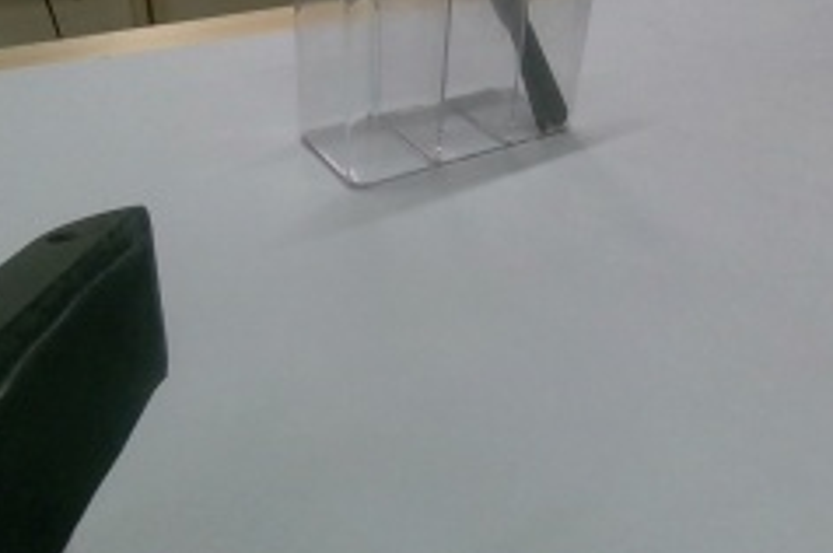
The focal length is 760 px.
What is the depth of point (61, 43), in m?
0.50
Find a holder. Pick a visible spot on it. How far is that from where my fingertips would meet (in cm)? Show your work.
Where the fingertips would meet: at (503, 235), depth ≈ 11.4 cm
Holder: at (439, 36), depth ≈ 31.0 cm
Ahead = object depth − fingertip depth = 31.0 − 11.4 = 19.6 cm
Right of the fingertips ≈ -1.0 cm
Down from the fingertips ≈ -6.8 cm
Straight-line distance = √(ahead² + right² + down²) = √(19.6² + (-1.0)² + (-6.8)²) = 20.8 cm
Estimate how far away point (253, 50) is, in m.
0.45
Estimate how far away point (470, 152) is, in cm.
35.2
